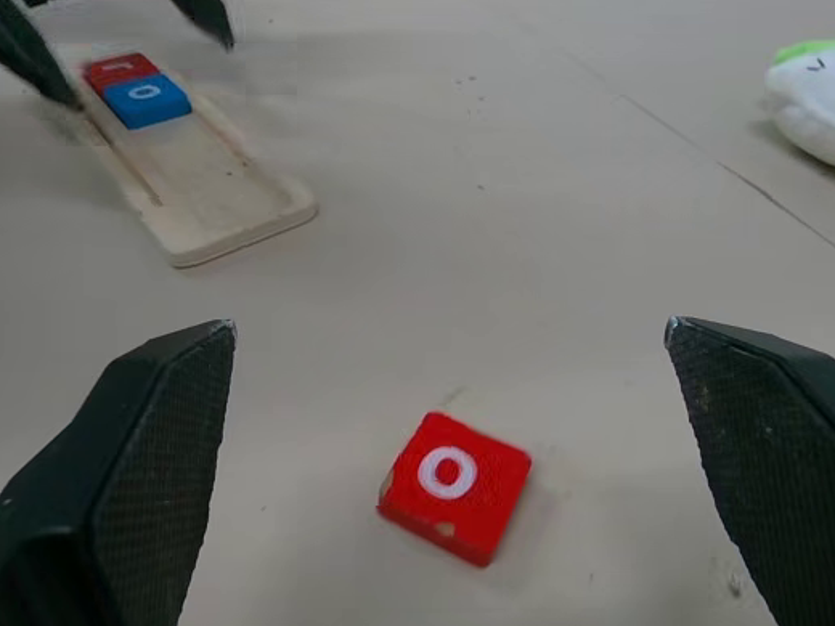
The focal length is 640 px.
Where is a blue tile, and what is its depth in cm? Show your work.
Location: (145, 101)
Edge pixels: (114, 110), (182, 91)
Span in the image = sqrt((182 - 114)^2 + (110 - 91)^2) = 71 px
Real span: about 3.1 cm
Distance = focal length * real span / span in the image = 640 * 3.1 / 71 = 27.9 cm
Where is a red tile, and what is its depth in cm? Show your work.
Location: (452, 490)
Edge pixels: (396, 460), (512, 513)
Span in the image = sqrt((512 - 396)^2 + (513 - 460)^2) = 128 px
Real span: about 3.1 cm
Distance = focal length * real span / span in the image = 640 * 3.1 / 128 = 15.5 cm
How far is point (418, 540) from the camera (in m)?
0.150
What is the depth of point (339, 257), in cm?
22.3
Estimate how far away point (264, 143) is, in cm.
27.6
